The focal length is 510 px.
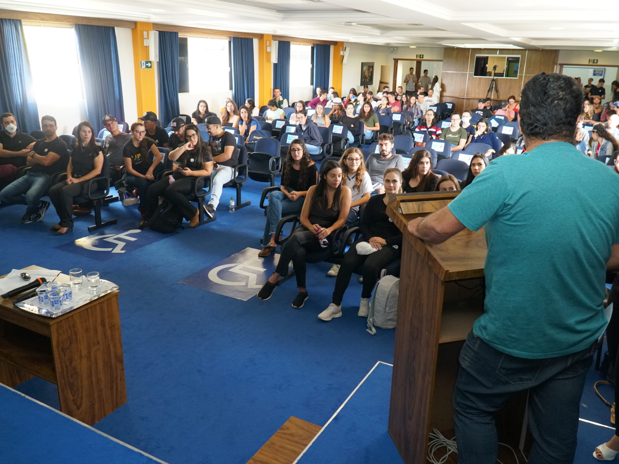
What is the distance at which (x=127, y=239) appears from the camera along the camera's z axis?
590cm

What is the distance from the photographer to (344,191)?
15.3 ft

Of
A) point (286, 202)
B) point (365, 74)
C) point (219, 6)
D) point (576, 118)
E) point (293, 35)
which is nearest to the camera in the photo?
point (576, 118)

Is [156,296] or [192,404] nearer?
[192,404]

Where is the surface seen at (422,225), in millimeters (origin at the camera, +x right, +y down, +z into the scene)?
(339, -20, 1539)

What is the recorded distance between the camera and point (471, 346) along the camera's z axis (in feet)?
4.95

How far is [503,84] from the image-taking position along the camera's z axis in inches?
743

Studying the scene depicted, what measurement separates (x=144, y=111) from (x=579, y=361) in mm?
11766

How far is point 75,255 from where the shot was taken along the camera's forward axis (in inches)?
211

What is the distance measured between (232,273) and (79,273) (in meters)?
2.10

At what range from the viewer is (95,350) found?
2.74 m

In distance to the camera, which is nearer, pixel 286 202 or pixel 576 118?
pixel 576 118

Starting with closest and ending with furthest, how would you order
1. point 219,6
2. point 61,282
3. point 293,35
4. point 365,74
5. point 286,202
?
1. point 61,282
2. point 286,202
3. point 219,6
4. point 293,35
5. point 365,74

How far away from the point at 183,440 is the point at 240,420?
1.06 ft

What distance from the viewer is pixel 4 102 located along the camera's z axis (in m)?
9.17

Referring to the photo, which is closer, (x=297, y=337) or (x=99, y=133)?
(x=297, y=337)

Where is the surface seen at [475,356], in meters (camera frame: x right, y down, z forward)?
(0.48, 0.36, 1.49)

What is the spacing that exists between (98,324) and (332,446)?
1.38 m

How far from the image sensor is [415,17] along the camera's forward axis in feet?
23.2

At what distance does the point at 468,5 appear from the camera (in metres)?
6.32

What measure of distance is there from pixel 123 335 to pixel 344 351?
5.33 ft

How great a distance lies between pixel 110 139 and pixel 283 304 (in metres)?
4.68

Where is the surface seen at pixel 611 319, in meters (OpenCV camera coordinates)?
(1.40, 0.41, 2.37)
